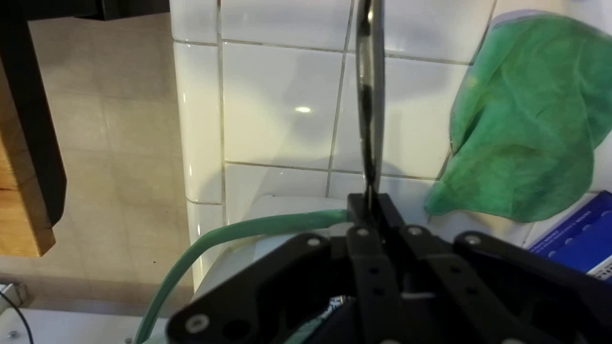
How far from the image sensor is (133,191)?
4.833 feet

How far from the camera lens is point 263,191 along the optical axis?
1.168 ft

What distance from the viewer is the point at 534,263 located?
10.7 cm

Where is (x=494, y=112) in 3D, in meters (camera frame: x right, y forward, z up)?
(0.159, 0.300, 0.053)

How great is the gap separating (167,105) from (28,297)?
4.391ft

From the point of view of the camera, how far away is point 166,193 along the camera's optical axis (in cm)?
147.4

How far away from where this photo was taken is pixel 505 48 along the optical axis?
27.7 cm

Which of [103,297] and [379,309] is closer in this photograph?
[379,309]

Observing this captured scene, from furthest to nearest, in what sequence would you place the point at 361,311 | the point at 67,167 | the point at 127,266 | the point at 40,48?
the point at 127,266, the point at 67,167, the point at 40,48, the point at 361,311

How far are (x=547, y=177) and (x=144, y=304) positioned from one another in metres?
1.930

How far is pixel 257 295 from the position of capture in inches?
3.70

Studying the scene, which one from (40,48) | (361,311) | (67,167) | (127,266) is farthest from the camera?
(127,266)

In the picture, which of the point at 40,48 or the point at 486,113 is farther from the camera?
the point at 40,48

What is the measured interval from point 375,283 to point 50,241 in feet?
1.659

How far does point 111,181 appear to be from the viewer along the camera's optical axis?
145.2 centimetres

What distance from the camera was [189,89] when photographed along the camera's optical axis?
1.013 ft

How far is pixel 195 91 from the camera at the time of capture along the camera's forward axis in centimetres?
30.9

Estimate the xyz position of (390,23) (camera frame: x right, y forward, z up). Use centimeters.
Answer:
(6.6, 28.3, 12.2)

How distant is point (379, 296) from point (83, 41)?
4.702 feet

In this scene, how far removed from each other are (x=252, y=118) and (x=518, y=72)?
9.01 inches

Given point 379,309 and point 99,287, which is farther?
point 99,287

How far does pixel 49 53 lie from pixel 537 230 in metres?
1.492

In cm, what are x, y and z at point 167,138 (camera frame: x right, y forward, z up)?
(-54.5, 135.0, 14.0)
